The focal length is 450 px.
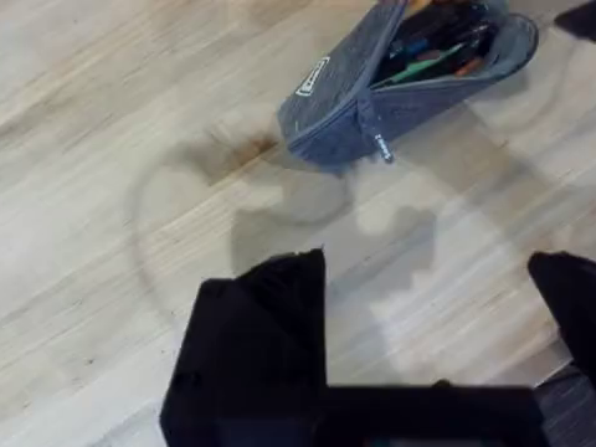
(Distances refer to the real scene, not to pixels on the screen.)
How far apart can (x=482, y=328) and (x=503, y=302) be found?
3.5 centimetres

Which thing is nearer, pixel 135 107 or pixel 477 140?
pixel 135 107

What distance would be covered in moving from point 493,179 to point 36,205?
0.427 meters

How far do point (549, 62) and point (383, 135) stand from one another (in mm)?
212

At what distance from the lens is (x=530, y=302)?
18.01 inches

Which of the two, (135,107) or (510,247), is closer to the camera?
(135,107)

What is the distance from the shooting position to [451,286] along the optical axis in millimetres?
449

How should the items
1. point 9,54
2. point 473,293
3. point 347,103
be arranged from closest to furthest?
point 347,103
point 9,54
point 473,293

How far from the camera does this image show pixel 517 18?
0.381 metres

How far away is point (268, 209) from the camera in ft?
1.402

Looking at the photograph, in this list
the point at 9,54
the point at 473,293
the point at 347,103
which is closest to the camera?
the point at 347,103

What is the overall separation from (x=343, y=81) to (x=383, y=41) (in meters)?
0.041

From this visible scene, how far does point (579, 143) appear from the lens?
45.1 cm

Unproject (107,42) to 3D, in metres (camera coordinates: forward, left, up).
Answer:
(0.406, 0.165, 0.157)

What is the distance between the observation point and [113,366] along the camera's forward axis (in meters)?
0.424

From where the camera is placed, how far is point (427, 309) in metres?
0.448

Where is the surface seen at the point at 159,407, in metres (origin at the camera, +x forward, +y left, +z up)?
(0.430, 0.129, -0.172)

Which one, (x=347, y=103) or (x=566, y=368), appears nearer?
(x=347, y=103)

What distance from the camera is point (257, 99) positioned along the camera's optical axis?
420 mm

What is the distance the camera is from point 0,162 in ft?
1.329

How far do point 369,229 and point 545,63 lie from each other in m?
0.245

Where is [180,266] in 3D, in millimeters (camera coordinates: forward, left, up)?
(424, 107, -40)

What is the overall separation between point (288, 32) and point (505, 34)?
19.3 cm
